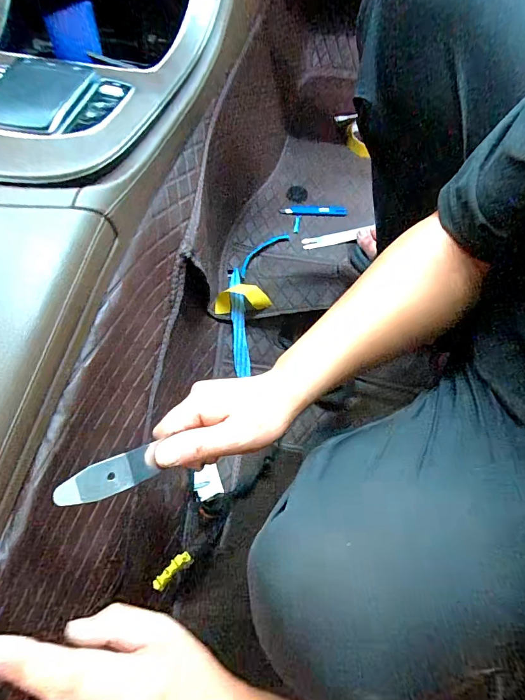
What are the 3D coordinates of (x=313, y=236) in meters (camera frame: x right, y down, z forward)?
(0.103, -0.236, 0.728)

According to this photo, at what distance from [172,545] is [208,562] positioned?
5.8cm

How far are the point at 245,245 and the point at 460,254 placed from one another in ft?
1.421

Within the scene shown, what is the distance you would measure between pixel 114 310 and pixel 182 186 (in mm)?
194

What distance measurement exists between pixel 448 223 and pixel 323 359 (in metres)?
0.165

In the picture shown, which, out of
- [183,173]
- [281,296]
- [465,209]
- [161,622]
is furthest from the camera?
[281,296]

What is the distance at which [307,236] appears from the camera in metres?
0.723

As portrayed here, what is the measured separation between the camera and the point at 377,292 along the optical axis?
1.158ft

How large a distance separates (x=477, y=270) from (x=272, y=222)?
0.467 metres

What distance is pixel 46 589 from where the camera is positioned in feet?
1.542

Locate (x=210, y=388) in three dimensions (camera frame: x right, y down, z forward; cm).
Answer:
(-4.8, 3.3, 33.7)

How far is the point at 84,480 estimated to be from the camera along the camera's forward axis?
0.240 metres

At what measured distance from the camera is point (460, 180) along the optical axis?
1.059 feet

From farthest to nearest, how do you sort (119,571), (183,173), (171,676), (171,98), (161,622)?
(119,571) > (183,173) > (171,98) > (161,622) > (171,676)

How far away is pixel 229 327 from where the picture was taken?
652mm

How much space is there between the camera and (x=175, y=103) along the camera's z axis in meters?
0.363

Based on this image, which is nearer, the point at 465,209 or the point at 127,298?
the point at 465,209

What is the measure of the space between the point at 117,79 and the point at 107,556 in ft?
1.919

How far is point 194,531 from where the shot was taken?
56.4cm

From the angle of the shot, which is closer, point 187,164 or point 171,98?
point 171,98

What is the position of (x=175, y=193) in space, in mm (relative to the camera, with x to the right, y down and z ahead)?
(-104, -188, 417)

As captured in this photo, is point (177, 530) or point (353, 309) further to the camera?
point (177, 530)

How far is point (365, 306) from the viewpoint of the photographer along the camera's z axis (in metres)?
0.353
